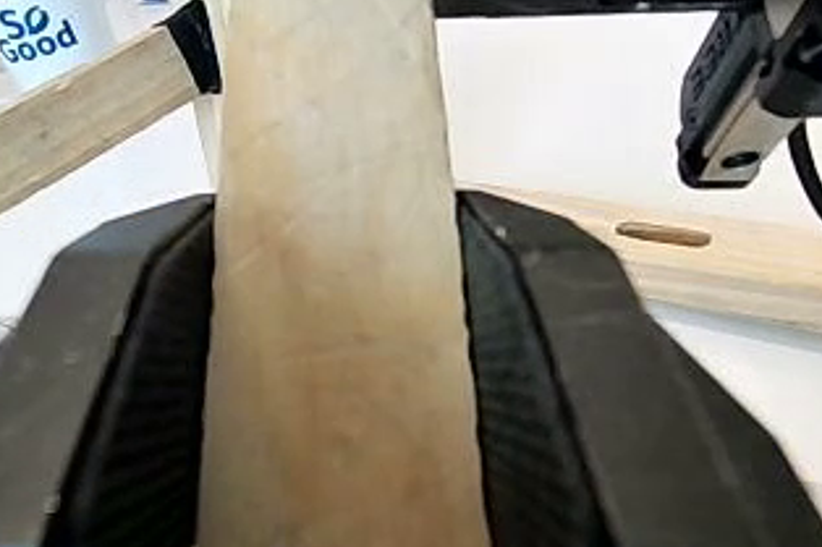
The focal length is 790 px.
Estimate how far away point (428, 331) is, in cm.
8.2
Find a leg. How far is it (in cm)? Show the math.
Position in the image: (318, 79)
Edges: (214, 278), (463, 287)
Size in pixels = √((463 - 214)² + (287 - 278)²) = 249 px
Physical size ≈ 2.7 cm
Depth = focal length · physical size / size in pixels = 790 · 2.7 / 249 = 8.6 cm
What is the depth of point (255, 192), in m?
0.09
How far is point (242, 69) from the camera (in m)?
0.10
